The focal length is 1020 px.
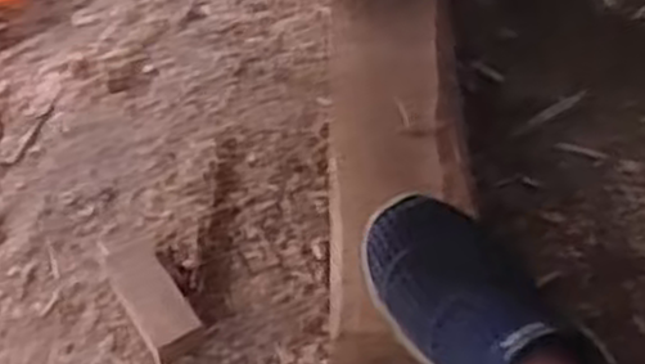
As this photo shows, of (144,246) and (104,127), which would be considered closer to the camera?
(144,246)

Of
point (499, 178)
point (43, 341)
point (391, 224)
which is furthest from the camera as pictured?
point (499, 178)

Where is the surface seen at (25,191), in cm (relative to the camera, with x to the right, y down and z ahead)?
(-27.8, 0.8, 94.1)

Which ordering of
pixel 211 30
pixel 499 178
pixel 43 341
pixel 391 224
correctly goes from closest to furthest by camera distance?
1. pixel 391 224
2. pixel 43 341
3. pixel 499 178
4. pixel 211 30

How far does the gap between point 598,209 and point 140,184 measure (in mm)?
413

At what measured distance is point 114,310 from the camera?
84.4 cm

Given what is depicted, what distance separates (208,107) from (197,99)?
0.017 meters

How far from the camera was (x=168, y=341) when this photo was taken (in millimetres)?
805

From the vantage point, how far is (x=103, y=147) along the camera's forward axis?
38.30 inches

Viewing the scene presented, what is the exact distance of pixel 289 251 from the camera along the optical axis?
87.9 cm

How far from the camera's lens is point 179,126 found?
0.985m

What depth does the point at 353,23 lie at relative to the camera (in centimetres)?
96.2

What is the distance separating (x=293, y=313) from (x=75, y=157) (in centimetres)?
27.9

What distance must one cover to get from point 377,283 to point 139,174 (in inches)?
11.96

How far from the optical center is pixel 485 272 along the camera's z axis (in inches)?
28.09

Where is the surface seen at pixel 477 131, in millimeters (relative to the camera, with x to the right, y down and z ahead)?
(143, -47, 951)

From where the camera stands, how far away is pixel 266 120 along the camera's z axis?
0.984m

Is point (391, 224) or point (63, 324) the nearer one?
point (391, 224)

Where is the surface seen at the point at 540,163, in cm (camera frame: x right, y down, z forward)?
(20.2, -1.7, 95.5)

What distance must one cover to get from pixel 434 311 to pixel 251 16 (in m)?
0.500

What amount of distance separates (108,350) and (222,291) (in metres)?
0.106

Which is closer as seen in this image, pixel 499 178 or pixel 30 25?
pixel 499 178

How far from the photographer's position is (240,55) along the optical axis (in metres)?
1.037
